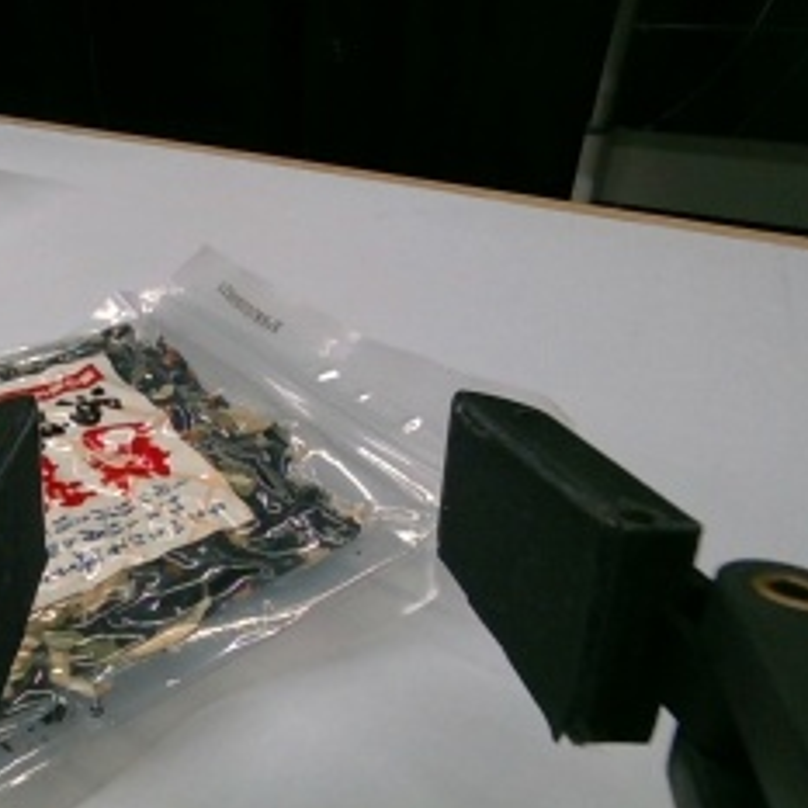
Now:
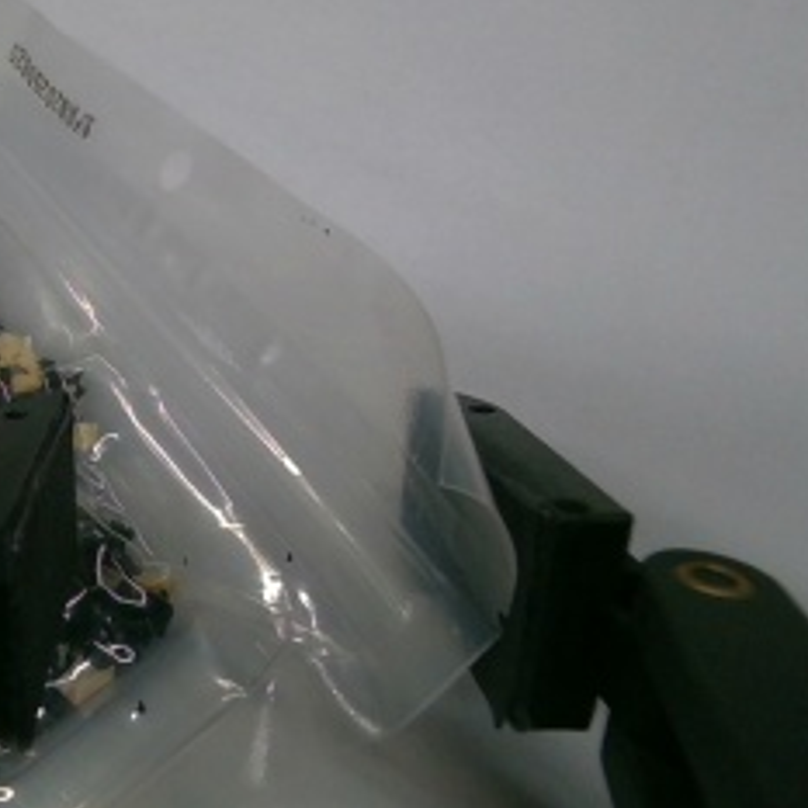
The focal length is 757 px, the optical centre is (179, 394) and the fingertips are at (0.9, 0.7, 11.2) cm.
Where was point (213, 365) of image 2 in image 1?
[371, 432]
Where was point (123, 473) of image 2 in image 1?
[321, 471]
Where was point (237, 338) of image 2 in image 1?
[387, 420]
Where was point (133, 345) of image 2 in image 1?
[321, 420]
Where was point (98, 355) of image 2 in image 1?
[299, 422]
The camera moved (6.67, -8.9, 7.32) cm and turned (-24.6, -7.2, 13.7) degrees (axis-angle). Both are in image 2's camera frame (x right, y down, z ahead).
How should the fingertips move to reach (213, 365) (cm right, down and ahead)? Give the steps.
In image 1: (371, 432)
Lens distortion: small
Without the rotation = (371, 432) rotated by (24.6, 7.2, -13.7) degrees = (461, 21)
Shift in y = 21 - 365 = -344 px
Pixels from centre = 21 - 394 = -373 px
Depth = (focal length * move down - pixels from centre * move ahead) / shift = (757 * (-8.9) - (-373) * 7.32) / (-344) = (-6737.3 - (-2730.36)) / (-344) = -4006.94 / (-344) = 11.6 cm
Right of the camera = (x - centre x) * depth / focal length = (213 - 179) * 11.6 / 757 = 0.5 cm
Down from the camera = (y - centre y) * depth / focal length = (365 - 394) * 11.6 / 757 = -0.4 cm
From the fingertips = (right, down, depth) - fingertips = (0.5, -0.4, 11.6) - (0.9, 0.7, 11.2) = (-0.4, -1.1, 0.4) cm
Between the fingers? maybe
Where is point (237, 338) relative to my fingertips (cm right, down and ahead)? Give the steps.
In image 1: (387, 420)
Lens distortion: small
Without the rotation = (387, 420) rotated by (24.6, 7.2, -13.7) degrees = (479, 1)
Shift in y = 1 - 338 = -337 px
Pixels from centre = 1 - 394 = -393 px
Depth = (focal length * move down - pixels from centre * move ahead) / shift = (757 * (-8.9) - (-393) * 7.32) / (-337) = (-6737.3 - (-2876.76)) / (-337) = -3860.54 / (-337) = 11.5 cm
Right of the camera = (x - centre x) * depth / focal length = (237 - 179) * 11.5 / 757 = 0.9 cm
Down from the camera = (y - centre y) * depth / focal length = (338 - 394) * 11.5 / 757 = -0.9 cm
From the fingertips = (right, down, depth) - fingertips = (0.9, -0.9, 11.5) - (0.9, 0.7, 11.2) = (0.0, -1.6, 0.3) cm
Between the fingers? maybe
